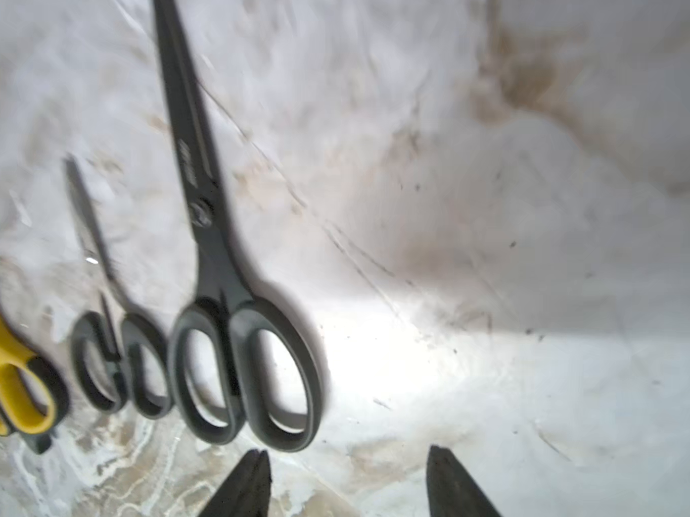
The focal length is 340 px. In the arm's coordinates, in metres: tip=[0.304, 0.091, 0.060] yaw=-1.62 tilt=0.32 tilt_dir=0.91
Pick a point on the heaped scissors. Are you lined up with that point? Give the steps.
Heaped scissors: pixel (227, 314)
Going straight down, the gripper lands at: (382, 375)
Gap right in the image ≈ -0.064 m
Gap up in the image ≈ 0.021 m
Image right, in the arm's axes = (cos(yaw), sin(yaw)) = (cos(-1.62), sin(-1.62)) = (-0.049, -0.999)
Image up, in the arm's axes = (-sin(yaw), cos(yaw)) = (0.999, -0.049)
Move = gap right × image right + gap up × image up = -0.064 × (-0.049, -0.999) + 0.021 × (0.999, -0.049) = (0.024, 0.063) m
New position = tip + move = (0.304, 0.091) + (0.024, 0.063) = (0.328, 0.154) m
Distance to move = √(0.024² + 0.063²) = 0.067 m
Lined up (within 0.02 m)? 0.067 ≥ 0.02, so no
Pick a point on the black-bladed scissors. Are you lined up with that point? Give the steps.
Black-bladed scissors: pixel (92, 332)
Going straight down, the gripper lands at: (382, 375)
Gap right in the image ≈ -0.139 m
Gap up in the image ≈ 0.004 m
Image right, in the arm's axes = (cos(yaw), sin(yaw)) = (cos(-1.62), sin(-1.62)) = (-0.049, -0.999)
Image up, in the arm's axes = (-sin(yaw), cos(yaw)) = (0.999, -0.049)
Move = gap right × image right + gap up × image up = -0.139 × (-0.049, -0.999) + 0.004 × (0.999, -0.049) = (0.011, 0.139) m
New position = tip + move = (0.304, 0.091) + (0.011, 0.139) = (0.315, 0.230) m
Distance to move = √(0.011² + 0.139²) = 0.139 m
Lined up (within 0.02 m)? 0.139 ≥ 0.02, so no
